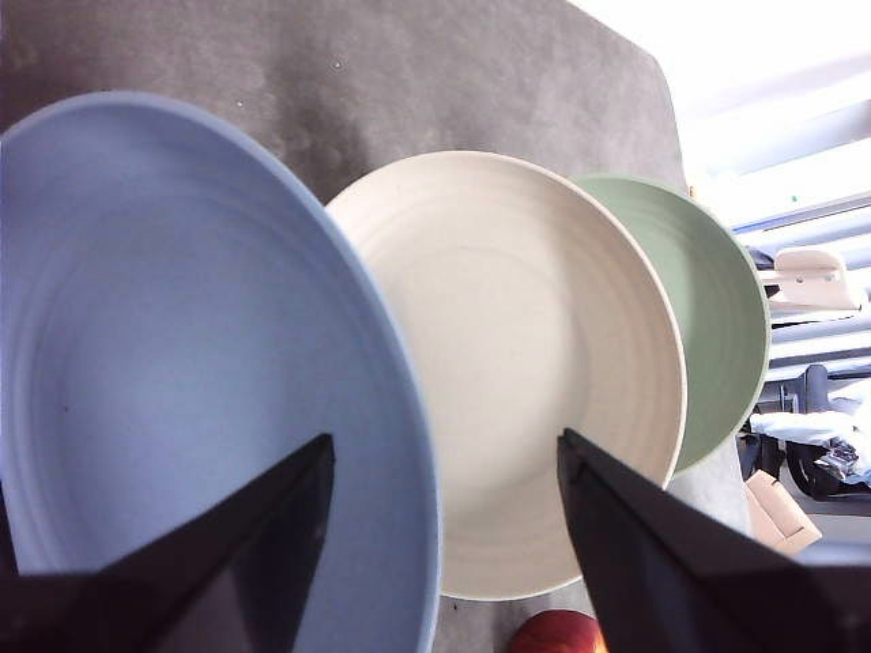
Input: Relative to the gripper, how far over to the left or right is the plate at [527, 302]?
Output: Approximately 0.036 m to the right.
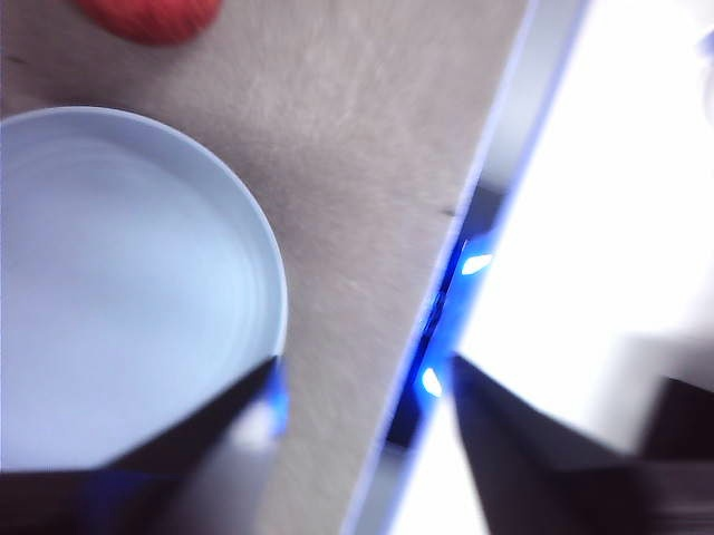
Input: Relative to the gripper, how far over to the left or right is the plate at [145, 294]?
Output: Approximately 0.119 m to the left.
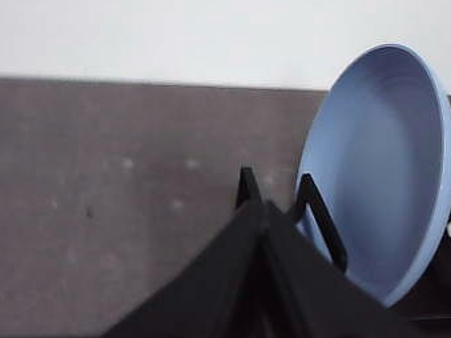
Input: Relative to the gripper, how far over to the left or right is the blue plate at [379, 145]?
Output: Approximately 0.093 m to the right.
